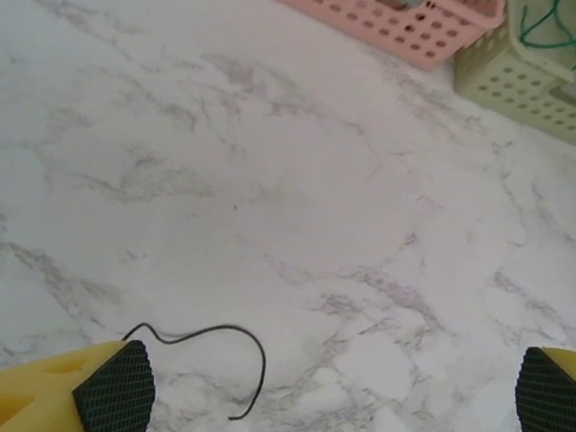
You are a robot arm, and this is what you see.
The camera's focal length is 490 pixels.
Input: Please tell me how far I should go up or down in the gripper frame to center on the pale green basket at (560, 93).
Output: Go 3.6 cm down.
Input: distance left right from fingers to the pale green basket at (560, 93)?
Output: From here, 18.5 cm right.
